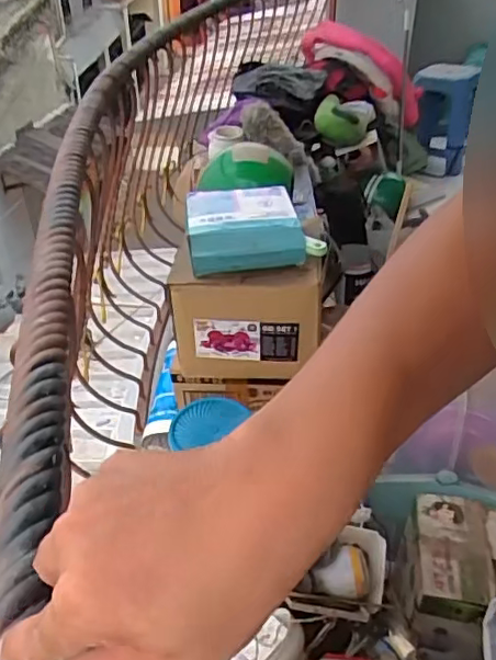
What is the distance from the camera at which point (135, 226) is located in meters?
2.038

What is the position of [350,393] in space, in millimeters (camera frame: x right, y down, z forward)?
(40, 25, 246)

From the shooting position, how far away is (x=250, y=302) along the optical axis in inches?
45.22

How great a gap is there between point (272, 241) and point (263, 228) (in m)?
0.045

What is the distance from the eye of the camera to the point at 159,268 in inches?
84.23

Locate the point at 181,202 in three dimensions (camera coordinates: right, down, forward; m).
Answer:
(-0.251, -0.475, 2.387)

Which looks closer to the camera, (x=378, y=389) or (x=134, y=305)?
(x=378, y=389)

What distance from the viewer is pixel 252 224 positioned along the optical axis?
1.152 meters

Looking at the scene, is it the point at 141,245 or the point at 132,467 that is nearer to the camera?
the point at 132,467

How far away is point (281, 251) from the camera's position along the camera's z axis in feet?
3.644

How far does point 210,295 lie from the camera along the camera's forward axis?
115.5cm

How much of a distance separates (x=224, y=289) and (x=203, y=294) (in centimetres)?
4.0

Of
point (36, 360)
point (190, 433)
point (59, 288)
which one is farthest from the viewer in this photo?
point (190, 433)

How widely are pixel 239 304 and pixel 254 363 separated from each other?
13.8 centimetres

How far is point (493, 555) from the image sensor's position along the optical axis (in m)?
1.161

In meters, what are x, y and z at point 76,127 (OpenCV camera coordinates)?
(-0.306, -0.357, 1.139)

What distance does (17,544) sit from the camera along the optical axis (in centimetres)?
38.2

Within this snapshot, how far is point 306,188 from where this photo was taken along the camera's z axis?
2.071 m

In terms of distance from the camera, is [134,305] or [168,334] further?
[134,305]

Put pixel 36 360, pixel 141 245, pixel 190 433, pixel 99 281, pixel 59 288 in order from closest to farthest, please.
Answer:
pixel 36 360
pixel 59 288
pixel 190 433
pixel 99 281
pixel 141 245

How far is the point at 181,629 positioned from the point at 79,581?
37mm

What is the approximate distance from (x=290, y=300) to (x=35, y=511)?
2.634ft

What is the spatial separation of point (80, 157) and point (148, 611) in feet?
3.131
